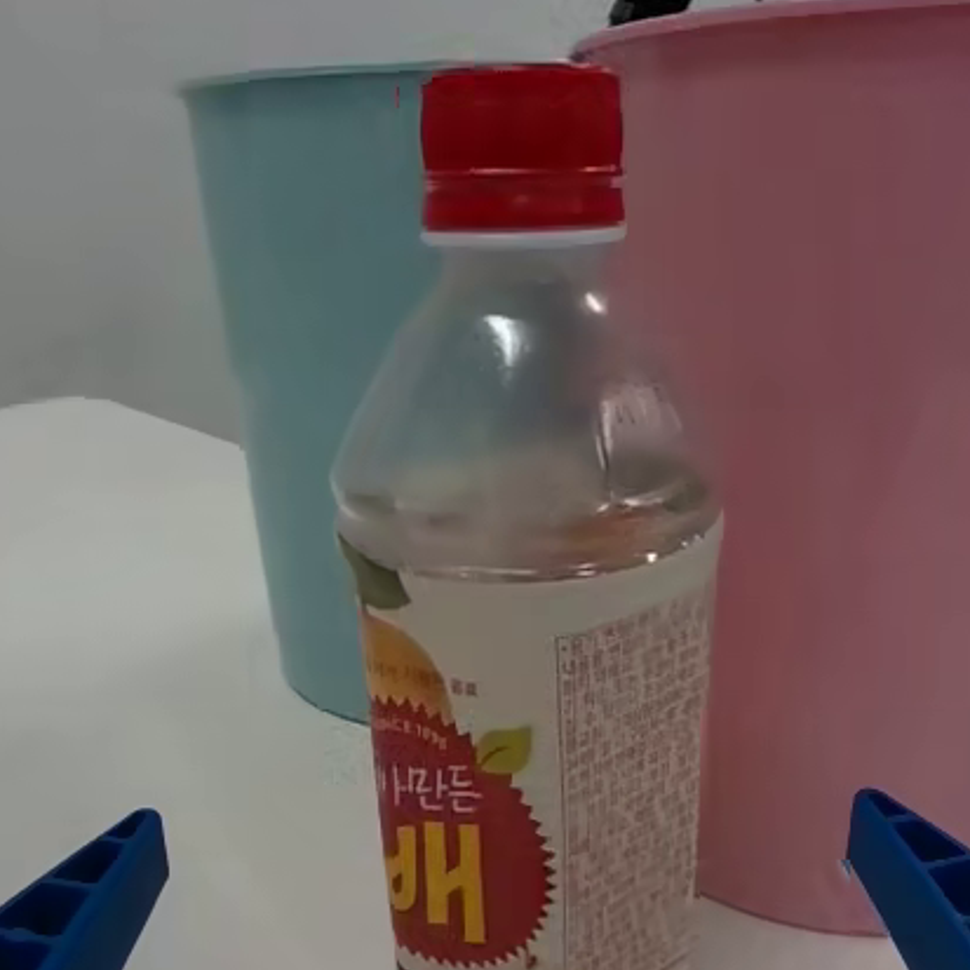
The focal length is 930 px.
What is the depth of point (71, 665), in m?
0.394
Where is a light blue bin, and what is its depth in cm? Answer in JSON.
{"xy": [299, 369], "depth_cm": 29.4}
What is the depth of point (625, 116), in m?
0.202
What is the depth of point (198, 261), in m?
1.466
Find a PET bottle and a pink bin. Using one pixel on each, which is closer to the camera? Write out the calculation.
PET bottle: at (531, 701), depth ~ 14.3 cm
Pink bin: at (888, 440), depth ~ 19.0 cm
Comparison: 14.3 < 19.0
Closer: PET bottle
